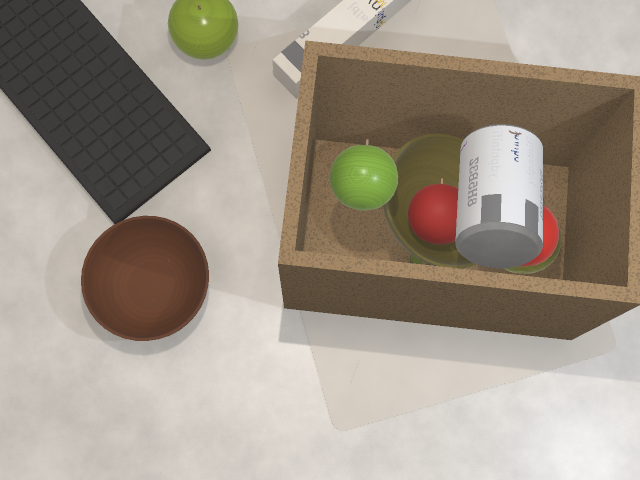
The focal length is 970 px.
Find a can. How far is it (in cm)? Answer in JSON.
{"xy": [500, 197], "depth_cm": 81.5}
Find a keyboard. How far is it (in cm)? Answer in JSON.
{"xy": [93, 104], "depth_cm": 104.6}
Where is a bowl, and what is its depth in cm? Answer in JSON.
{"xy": [145, 278], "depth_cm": 101.2}
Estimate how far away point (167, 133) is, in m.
1.04
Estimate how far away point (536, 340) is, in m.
1.00
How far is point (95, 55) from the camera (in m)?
1.06
